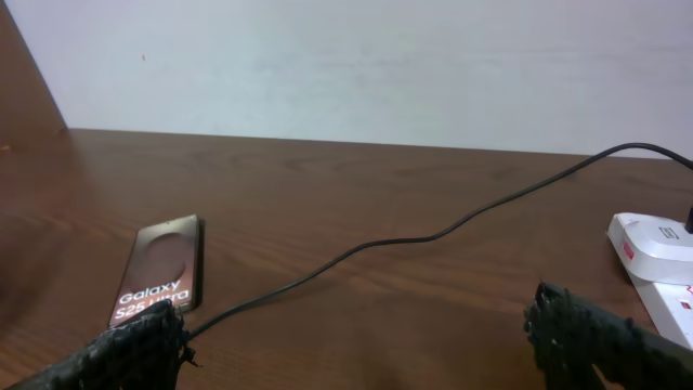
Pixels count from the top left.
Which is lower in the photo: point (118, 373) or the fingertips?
point (118, 373)

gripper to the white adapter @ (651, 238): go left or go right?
right

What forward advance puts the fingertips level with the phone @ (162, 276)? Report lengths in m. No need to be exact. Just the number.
0.22

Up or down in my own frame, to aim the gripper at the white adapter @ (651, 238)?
down

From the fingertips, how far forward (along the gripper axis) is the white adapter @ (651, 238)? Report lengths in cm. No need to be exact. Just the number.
17

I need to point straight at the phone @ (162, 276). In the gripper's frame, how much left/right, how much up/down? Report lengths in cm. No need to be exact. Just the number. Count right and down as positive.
[-19, 16]

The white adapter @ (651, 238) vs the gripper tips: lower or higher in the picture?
higher

